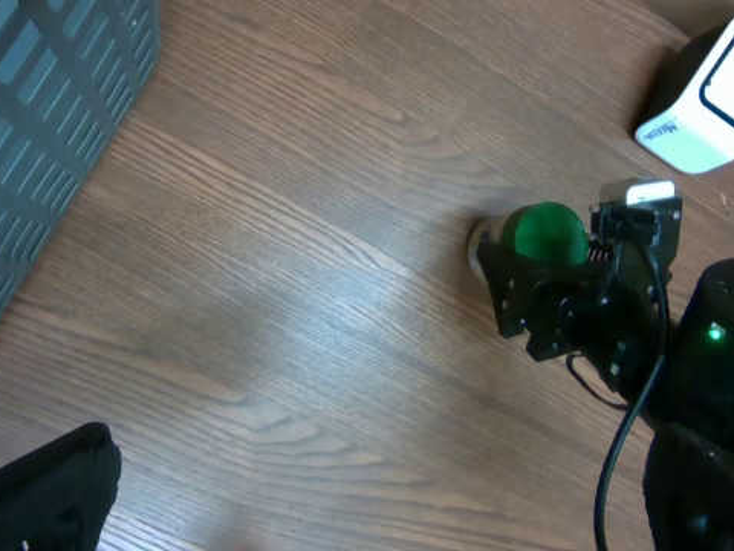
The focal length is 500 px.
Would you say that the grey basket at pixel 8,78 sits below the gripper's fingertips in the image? no
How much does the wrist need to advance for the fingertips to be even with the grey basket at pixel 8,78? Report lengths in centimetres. 13.6 centimetres
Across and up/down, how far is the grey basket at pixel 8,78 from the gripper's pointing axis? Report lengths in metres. left 0.137 metres, up 0.057 metres
